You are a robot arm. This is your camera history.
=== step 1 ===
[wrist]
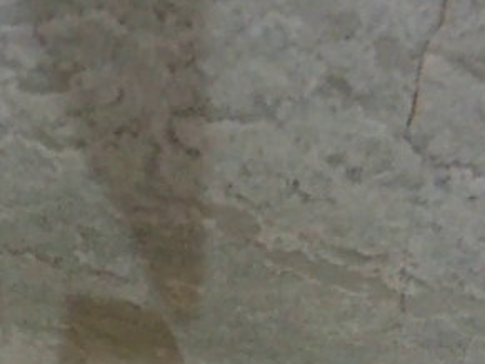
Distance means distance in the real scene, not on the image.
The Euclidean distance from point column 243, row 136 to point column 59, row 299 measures 3.2 centimeters.
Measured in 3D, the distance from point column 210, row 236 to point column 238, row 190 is 0.7 centimeters.
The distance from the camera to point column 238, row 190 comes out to 7.9 centimeters.
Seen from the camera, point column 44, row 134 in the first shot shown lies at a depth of 7.2 centimeters.
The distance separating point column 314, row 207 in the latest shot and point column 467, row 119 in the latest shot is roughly 2.0 centimeters.
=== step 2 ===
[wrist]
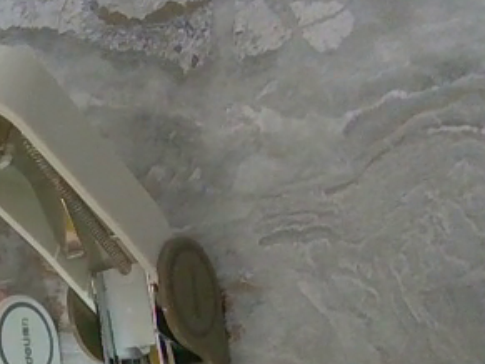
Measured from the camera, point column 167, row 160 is 17.1 centimeters away.
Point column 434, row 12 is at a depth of 15.0 centimeters.
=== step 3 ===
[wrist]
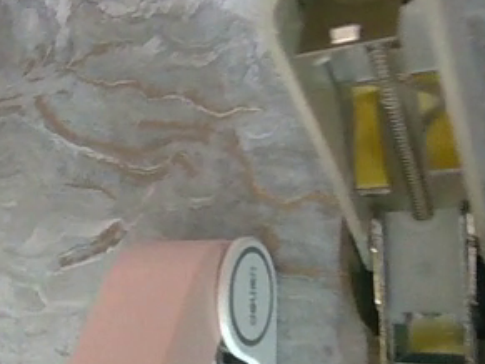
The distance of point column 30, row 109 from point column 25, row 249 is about 4.2 centimeters.
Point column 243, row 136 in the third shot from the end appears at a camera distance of 7.6 centimeters.
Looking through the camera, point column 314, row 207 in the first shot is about 8.1 centimeters away.
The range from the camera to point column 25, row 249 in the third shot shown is 18.6 centimeters.
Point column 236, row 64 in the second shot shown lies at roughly 16.8 centimeters from the camera.
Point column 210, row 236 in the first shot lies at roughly 8.1 centimeters from the camera.
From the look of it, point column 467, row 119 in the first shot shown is 7.8 centimeters from the camera.
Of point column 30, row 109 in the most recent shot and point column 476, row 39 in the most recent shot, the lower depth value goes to point column 476, row 39 in the most recent shot.
